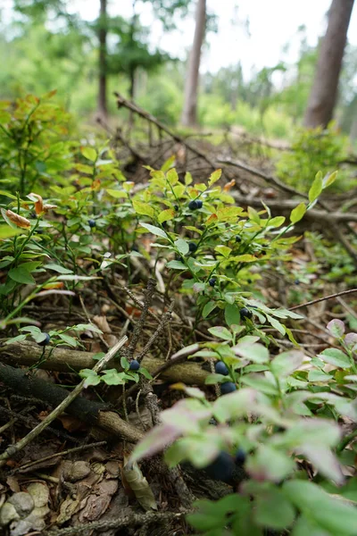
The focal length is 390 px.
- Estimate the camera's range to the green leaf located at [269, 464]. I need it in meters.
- 0.107 m
